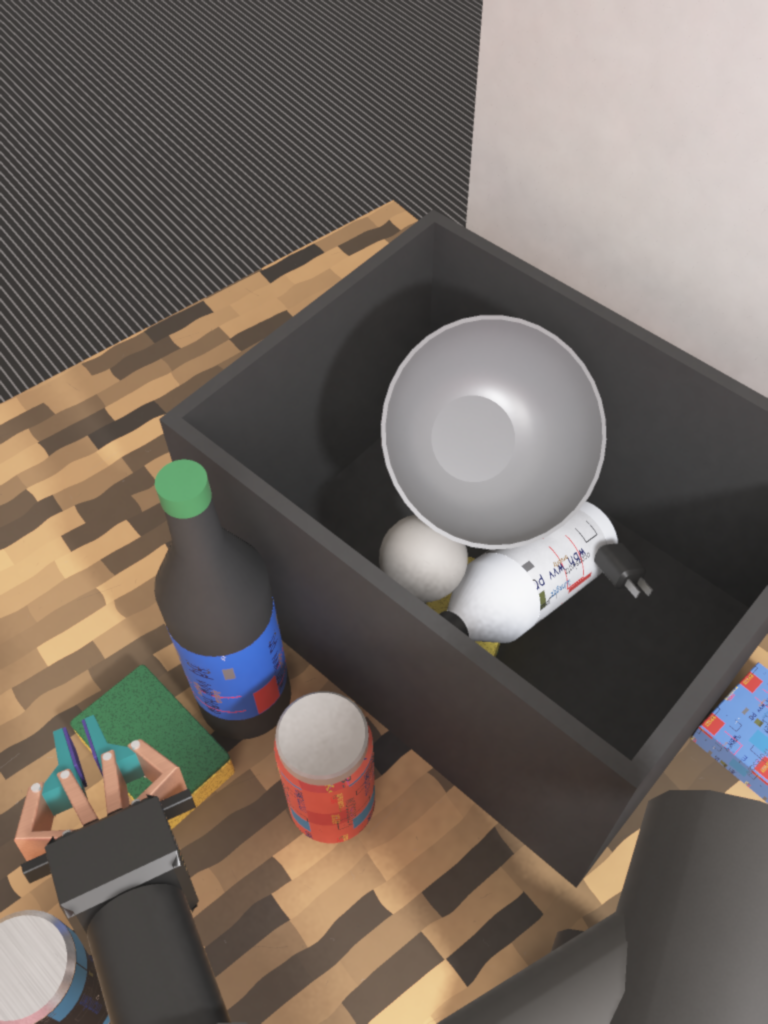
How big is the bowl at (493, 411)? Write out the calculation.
True span ~ 16.7 cm
Edges: (493, 315), (493, 548)
Apparent span = 548 - 315 = 233 px
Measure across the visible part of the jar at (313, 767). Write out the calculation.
True span ~ 6.3 cm
Edges: (278, 769), (373, 764)
Apparent span = sqrt((373 - 278)**2 + (769 - 764)**2) = 95 px
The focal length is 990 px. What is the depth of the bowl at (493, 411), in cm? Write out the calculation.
Distance from the camera = focal length * true span / apparent span = 990 * 16.7 / 233 = 71.0 cm
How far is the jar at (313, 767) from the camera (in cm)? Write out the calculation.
Distance from the camera = focal length * true span / apparent span = 990 * 6.3 / 95 = 65.7 cm
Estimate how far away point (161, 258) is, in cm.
208.1
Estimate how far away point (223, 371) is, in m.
0.73
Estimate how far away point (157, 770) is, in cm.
50.5
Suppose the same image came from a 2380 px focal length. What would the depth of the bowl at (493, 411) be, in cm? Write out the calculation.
Distance from the camera = focal length * true span / apparent span = 2380 * 16.7 / 233 = 170.6 cm
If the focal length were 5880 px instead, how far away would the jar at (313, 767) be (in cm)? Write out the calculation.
Distance from the camera = focal length * true span / apparent span = 5880 * 6.3 / 95 = 389.9 cm
